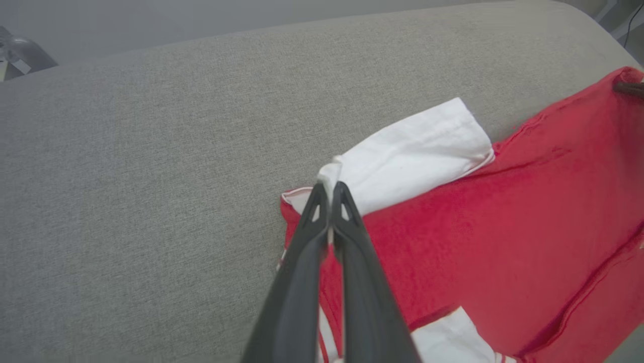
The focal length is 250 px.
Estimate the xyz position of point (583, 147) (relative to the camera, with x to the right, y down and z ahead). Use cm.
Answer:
(30.3, -2.9, 27.0)

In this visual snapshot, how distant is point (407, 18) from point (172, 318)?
44.1 cm

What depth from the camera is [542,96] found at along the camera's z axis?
30.4 cm

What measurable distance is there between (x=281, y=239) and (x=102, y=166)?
16.9 centimetres

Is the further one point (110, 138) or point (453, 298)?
point (110, 138)

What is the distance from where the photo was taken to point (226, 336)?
173 millimetres

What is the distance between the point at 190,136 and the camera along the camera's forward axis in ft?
0.744

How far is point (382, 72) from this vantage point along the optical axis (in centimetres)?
28.5

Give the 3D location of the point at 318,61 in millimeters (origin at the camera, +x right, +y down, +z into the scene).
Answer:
(-3, -130, 285)

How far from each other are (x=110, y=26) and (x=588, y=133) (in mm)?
756

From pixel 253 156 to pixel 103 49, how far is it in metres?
0.499

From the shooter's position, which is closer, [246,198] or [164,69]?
[246,198]

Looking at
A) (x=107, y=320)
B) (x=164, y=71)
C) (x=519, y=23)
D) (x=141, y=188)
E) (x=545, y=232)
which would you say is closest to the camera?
(x=107, y=320)

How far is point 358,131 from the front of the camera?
24.7cm

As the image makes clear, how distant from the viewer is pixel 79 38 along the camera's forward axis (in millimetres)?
434

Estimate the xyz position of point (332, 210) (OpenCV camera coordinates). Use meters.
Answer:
(0.004, 0.013, 0.088)

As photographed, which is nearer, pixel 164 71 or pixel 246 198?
pixel 246 198

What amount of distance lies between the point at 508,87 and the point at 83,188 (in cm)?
46.1

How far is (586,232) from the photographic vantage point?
0.235m

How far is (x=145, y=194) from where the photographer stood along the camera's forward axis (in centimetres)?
20.2

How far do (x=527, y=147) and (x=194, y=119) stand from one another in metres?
0.342

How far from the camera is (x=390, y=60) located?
0.297 meters

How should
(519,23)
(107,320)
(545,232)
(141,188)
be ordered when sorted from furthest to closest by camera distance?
(519,23) > (545,232) > (141,188) > (107,320)
